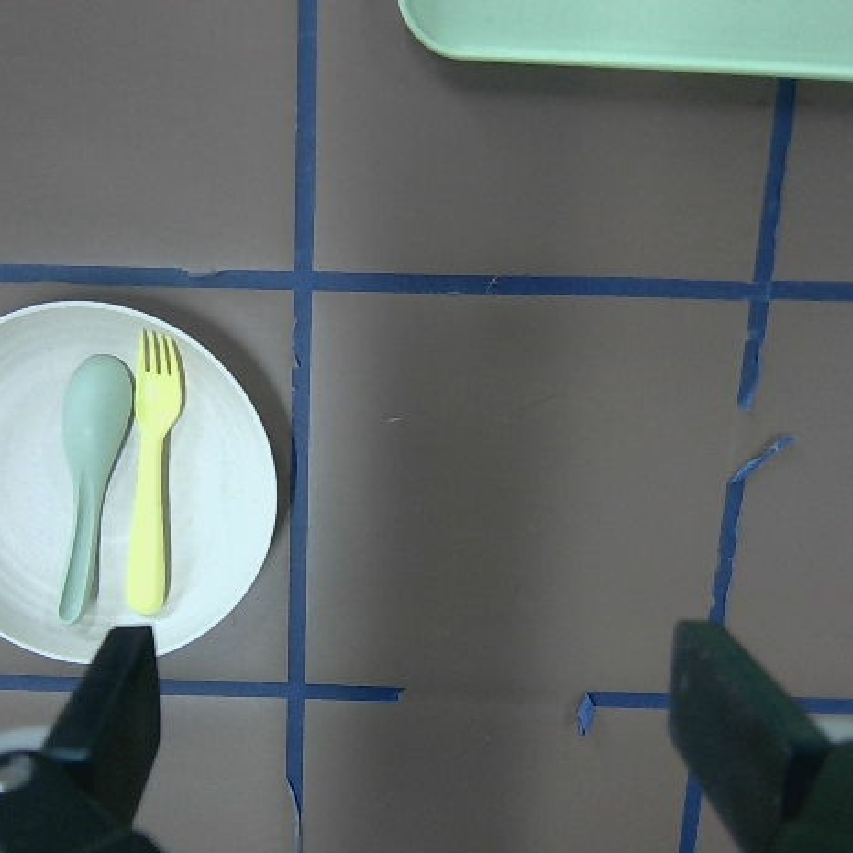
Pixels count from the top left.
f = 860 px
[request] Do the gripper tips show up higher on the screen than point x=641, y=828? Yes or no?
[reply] yes
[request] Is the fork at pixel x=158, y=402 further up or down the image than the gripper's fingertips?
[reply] up
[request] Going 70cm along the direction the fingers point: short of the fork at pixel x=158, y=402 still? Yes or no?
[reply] no
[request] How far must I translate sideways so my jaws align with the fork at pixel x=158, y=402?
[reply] 12.0cm to the left
